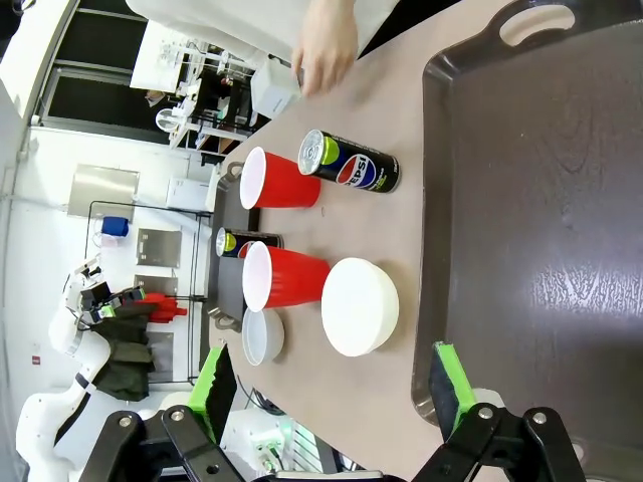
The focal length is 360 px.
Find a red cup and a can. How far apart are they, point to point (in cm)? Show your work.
Red cup: at (273, 183), depth ≈ 52.2 cm
Can: at (332, 158), depth ≈ 36.9 cm
Difference in the image plane ≈ 8.3 cm
Depth difference = 52.2 - 36.9 = 15.3 cm
Straight-line distance = sqrt(difference in the image plane^2 + depth difference^2) = sqrt(8.3^2 + 15.3^2) = 17.4 cm
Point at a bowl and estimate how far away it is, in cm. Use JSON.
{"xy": [264, 326], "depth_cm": 60.9}
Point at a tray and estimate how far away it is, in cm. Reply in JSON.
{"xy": [532, 256], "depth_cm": 27.4}
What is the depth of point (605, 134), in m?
0.217
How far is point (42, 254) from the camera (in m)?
3.638
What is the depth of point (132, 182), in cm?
430.8
